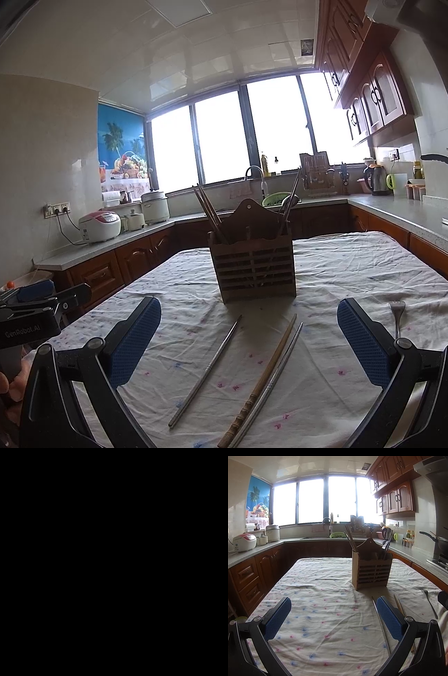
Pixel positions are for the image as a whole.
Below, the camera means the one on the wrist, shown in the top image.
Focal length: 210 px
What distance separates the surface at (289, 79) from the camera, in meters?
1.98 meters
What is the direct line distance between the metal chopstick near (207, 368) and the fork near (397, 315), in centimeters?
27 centimeters
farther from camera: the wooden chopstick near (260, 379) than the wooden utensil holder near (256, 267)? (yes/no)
no
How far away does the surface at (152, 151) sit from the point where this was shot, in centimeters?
266 centimeters
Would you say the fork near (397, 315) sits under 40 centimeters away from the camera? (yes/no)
yes
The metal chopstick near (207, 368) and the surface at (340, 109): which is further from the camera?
the surface at (340, 109)
